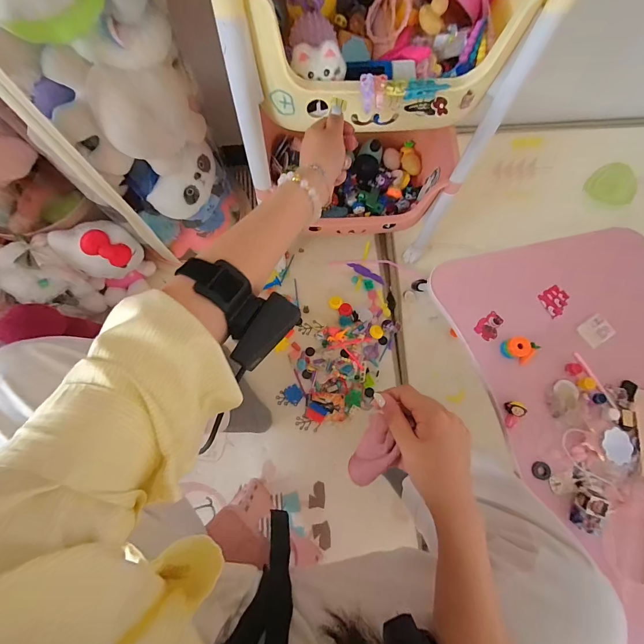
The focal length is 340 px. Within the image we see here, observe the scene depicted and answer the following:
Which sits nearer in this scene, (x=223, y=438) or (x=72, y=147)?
(x=72, y=147)

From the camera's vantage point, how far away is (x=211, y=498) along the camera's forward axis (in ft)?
2.33

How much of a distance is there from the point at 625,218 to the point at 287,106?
96.8 centimetres

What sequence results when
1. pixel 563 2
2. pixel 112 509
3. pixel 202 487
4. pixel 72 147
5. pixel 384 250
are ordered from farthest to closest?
1. pixel 384 250
2. pixel 202 487
3. pixel 72 147
4. pixel 563 2
5. pixel 112 509

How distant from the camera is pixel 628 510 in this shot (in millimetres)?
468

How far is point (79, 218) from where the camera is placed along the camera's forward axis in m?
0.71

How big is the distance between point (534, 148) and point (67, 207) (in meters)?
1.11

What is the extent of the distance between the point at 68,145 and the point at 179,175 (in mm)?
152

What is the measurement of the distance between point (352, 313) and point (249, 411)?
31.7 centimetres

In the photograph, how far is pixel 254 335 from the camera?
0.957 feet

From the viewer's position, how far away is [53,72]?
0.42 meters

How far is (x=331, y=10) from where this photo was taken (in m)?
0.46

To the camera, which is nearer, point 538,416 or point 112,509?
point 112,509

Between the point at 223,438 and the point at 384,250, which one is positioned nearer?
the point at 223,438

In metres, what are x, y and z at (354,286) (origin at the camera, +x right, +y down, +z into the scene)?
(0.078, -0.085, 0.818)

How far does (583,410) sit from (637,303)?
0.658 feet

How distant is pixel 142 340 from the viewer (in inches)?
8.89

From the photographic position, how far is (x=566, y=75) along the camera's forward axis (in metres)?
0.74

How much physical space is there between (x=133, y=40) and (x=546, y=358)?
702mm

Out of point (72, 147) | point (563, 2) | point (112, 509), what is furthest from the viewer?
point (72, 147)

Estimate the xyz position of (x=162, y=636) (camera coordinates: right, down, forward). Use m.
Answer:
(-0.087, 0.172, 0.186)

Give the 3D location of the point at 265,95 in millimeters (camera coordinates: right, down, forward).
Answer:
(-73, -292, 439)

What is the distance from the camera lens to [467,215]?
96.3 centimetres
